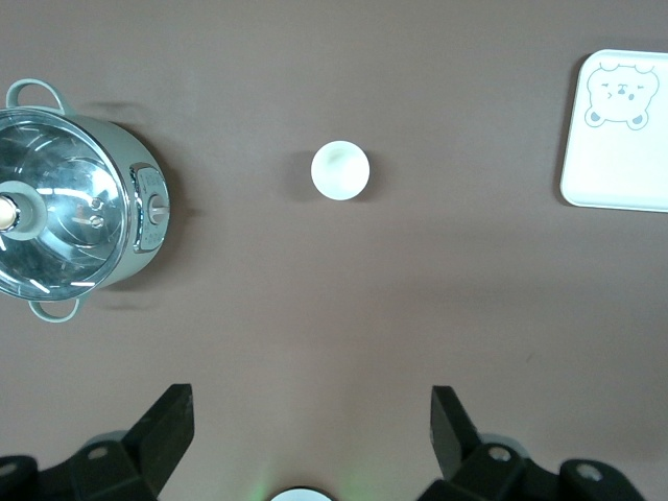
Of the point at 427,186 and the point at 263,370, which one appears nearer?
the point at 427,186

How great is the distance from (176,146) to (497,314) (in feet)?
1.864

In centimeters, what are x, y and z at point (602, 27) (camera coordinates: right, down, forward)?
(37.7, -32.3, 57.0)

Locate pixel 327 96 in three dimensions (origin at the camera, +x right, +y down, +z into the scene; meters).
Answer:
(-0.015, -0.234, 0.596)

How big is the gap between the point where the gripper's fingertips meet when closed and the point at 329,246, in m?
0.479

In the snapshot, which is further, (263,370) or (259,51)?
(263,370)

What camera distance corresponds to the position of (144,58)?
59.2cm

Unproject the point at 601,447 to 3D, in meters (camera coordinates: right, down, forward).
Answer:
(0.455, 0.330, 0.689)

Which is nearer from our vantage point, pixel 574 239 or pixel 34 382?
pixel 574 239

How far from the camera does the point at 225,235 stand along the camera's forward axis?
2.094 feet

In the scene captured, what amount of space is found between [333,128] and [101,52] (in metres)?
0.360

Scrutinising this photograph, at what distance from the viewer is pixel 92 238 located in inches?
21.37

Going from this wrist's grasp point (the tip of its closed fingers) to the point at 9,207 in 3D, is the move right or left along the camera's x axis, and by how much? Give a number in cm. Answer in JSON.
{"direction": "left", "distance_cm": 35.5}

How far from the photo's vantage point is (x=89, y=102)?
606mm

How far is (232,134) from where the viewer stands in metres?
0.610

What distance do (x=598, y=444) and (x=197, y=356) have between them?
2.298 feet

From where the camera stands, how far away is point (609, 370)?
663 millimetres

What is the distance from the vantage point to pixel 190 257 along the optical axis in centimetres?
64.6

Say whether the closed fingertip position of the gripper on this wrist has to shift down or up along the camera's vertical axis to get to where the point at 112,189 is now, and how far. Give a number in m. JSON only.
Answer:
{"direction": "up", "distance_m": 0.149}

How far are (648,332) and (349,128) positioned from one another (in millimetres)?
581

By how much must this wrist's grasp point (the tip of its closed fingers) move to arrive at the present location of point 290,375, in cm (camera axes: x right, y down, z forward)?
(-6.8, 14.0, 51.5)

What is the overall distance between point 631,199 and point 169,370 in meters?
0.784

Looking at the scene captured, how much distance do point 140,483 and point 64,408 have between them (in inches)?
30.73

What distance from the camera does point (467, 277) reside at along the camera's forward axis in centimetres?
64.1

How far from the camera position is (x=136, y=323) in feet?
2.196
